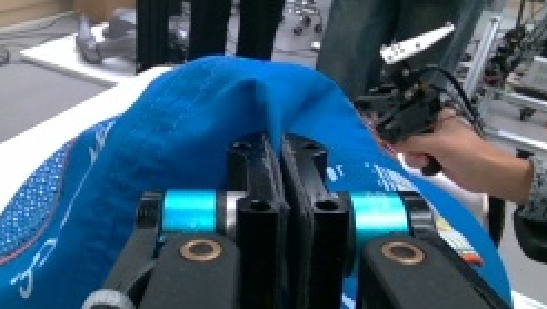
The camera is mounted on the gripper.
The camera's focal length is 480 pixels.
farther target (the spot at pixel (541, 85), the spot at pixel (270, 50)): The spot at pixel (541, 85).
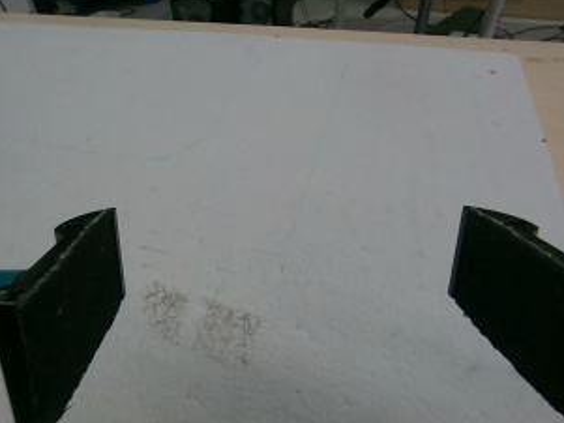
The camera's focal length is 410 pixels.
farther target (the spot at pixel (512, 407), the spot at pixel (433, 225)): The spot at pixel (433, 225).
